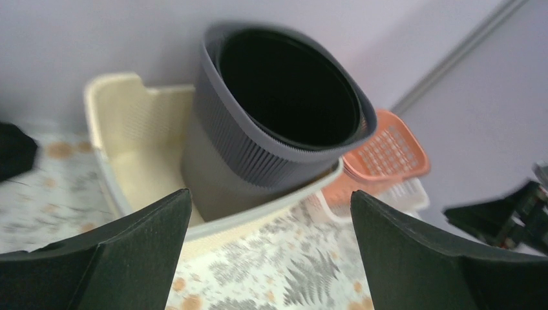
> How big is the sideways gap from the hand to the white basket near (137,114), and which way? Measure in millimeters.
239 mm to the left
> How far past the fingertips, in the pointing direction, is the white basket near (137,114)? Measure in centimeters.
28.8 cm
